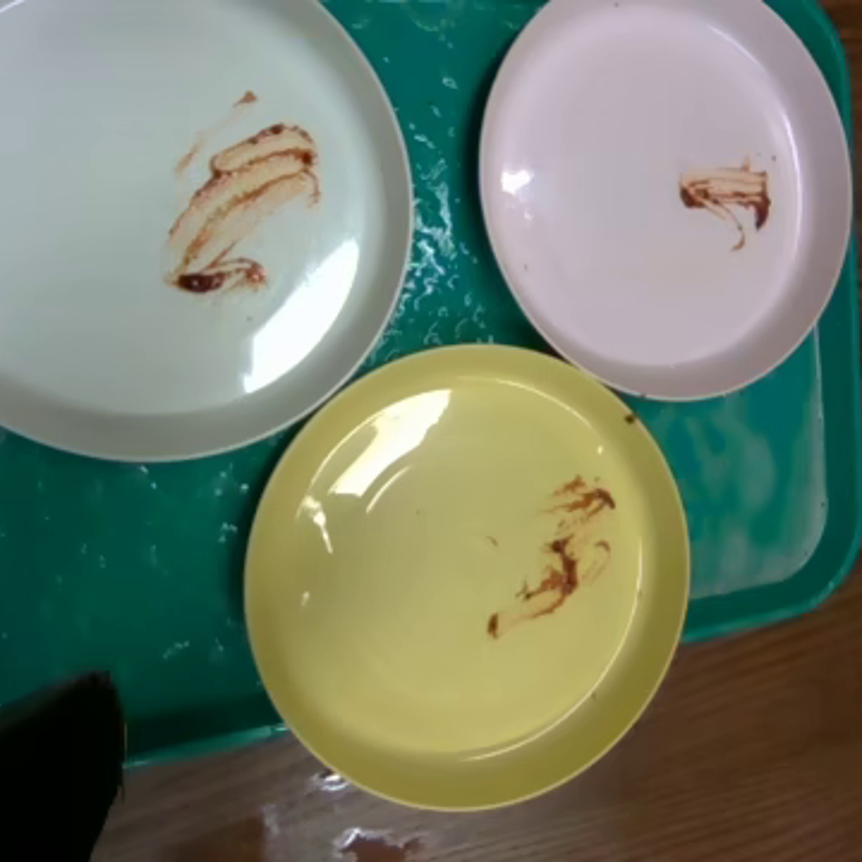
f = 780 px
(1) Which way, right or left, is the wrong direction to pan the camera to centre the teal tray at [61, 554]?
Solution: Right.
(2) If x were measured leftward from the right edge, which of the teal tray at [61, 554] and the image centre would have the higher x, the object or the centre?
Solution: The object.
